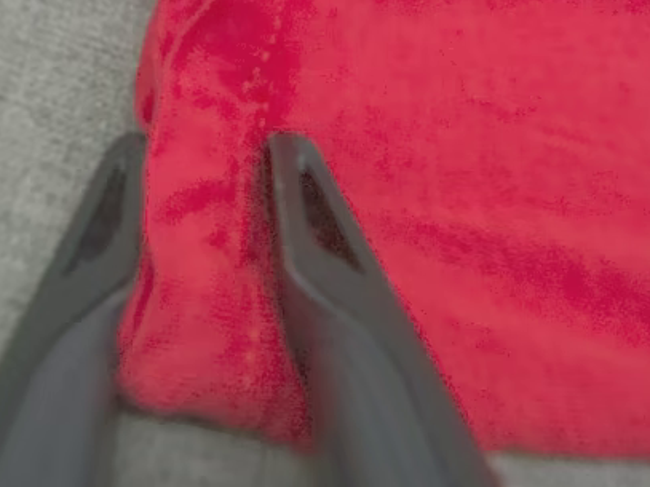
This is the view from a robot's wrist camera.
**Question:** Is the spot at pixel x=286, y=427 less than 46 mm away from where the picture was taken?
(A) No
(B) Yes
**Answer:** (A) No

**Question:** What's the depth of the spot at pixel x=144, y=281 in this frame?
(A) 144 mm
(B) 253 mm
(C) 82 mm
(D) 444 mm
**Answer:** (C) 82 mm

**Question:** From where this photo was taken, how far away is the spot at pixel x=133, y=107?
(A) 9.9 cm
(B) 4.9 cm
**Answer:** (A) 9.9 cm

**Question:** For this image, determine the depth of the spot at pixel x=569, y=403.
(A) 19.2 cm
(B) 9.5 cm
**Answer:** (B) 9.5 cm

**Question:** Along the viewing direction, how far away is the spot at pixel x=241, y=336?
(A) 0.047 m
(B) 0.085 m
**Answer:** (B) 0.085 m

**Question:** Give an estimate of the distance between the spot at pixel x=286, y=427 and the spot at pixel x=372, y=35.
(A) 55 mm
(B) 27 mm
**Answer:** (A) 55 mm

